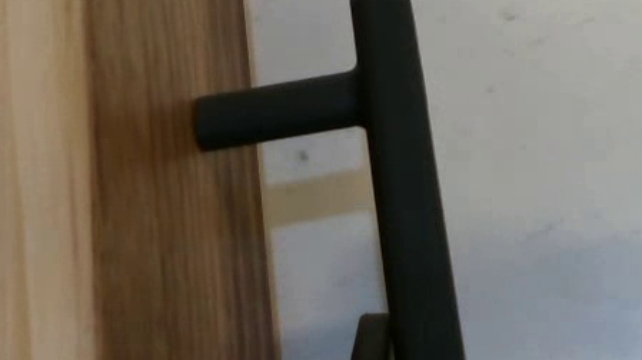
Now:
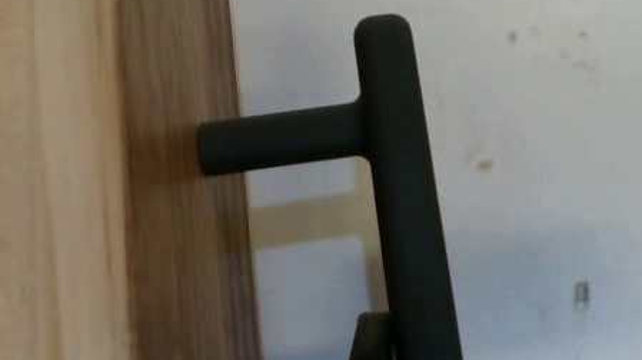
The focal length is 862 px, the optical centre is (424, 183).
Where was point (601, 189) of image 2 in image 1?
out of view
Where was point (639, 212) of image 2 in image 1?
out of view
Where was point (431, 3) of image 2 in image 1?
out of view
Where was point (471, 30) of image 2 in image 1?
out of view
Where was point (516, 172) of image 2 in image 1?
out of view
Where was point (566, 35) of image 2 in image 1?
out of view
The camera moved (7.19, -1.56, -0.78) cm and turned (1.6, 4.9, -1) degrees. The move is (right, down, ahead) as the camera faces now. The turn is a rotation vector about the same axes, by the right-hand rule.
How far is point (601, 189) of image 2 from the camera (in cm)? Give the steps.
Same point in image 1: out of view, so can't triangulate
Estimated depth ≈ 27.1 cm
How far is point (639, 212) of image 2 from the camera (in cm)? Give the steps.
Same point in image 1: out of view, so can't triangulate
Estimated depth ≈ 26.8 cm
